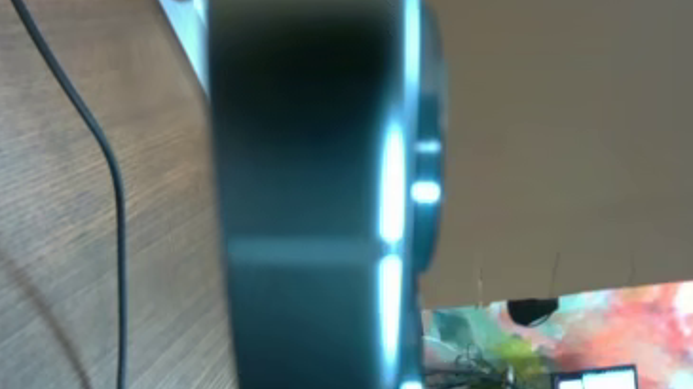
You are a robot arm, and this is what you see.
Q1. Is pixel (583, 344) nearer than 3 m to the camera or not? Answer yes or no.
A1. Yes

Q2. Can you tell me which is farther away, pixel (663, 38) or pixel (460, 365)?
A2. Pixel (460, 365)

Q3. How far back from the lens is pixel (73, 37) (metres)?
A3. 0.33 m

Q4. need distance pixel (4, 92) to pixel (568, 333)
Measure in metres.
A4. 2.60 m

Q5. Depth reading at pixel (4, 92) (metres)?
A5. 0.28 m

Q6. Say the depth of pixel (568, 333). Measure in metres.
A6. 2.56 m

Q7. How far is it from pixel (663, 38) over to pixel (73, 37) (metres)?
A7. 0.73 m

